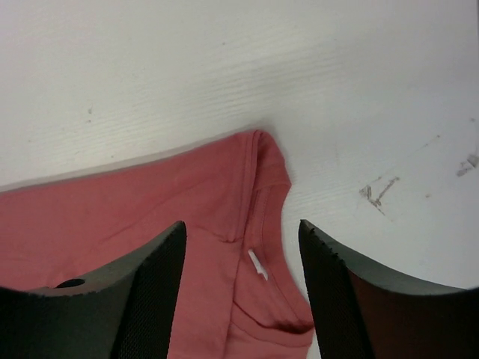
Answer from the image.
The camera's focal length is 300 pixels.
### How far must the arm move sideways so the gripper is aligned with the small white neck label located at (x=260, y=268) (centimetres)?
1.6 centimetres right

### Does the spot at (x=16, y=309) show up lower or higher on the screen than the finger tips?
lower

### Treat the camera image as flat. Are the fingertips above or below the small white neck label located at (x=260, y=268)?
above

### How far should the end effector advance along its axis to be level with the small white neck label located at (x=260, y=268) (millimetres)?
around 41 millimetres

